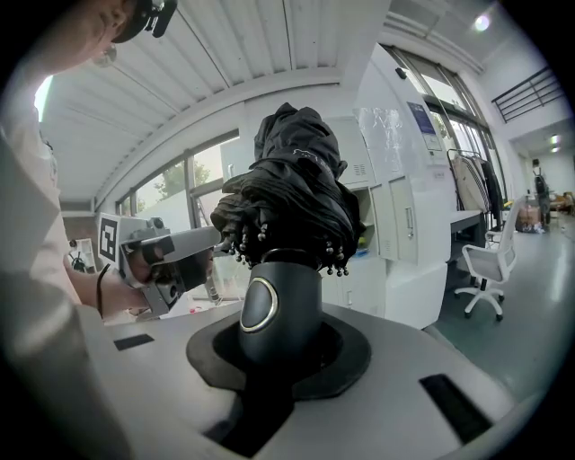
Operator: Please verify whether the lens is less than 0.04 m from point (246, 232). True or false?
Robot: False
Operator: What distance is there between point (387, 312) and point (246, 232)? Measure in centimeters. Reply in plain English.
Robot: The direct distance between point (387, 312) and point (246, 232) works out to 111.3 cm.
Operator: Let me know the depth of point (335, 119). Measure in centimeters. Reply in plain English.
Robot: Seen from the camera, point (335, 119) lies at a depth of 69.3 cm.
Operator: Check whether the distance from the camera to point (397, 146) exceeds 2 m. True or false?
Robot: False
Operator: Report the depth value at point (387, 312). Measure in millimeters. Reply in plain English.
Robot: In this image, the depth of point (387, 312) is roughly 720 mm.
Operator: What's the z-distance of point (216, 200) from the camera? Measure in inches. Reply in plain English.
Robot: From the lens, point (216, 200) is about 63.9 in away.
